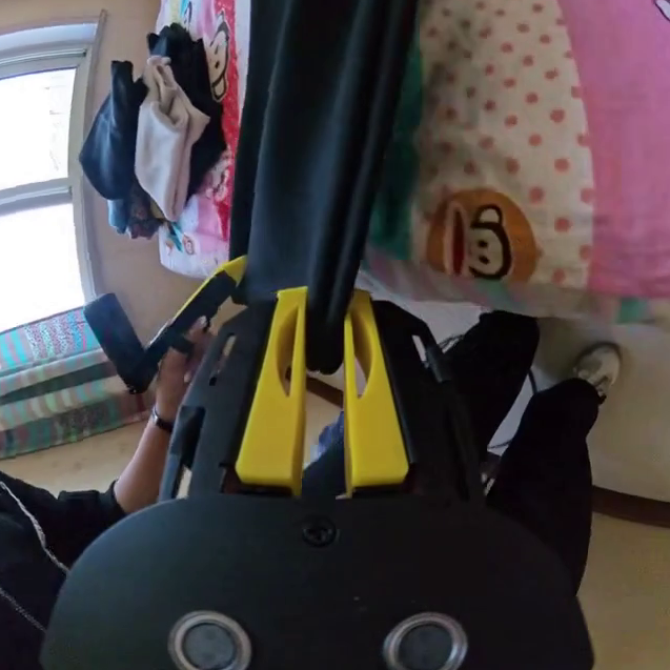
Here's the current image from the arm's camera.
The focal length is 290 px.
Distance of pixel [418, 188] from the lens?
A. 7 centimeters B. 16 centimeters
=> B
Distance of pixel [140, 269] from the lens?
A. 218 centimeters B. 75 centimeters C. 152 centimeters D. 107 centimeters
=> D
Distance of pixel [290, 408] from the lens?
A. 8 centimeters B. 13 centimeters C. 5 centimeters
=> A
